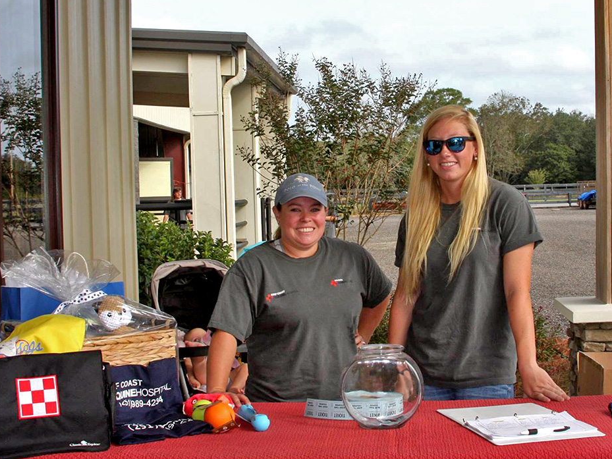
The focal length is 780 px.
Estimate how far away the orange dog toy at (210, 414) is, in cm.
220.3
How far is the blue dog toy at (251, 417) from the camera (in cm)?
221.8
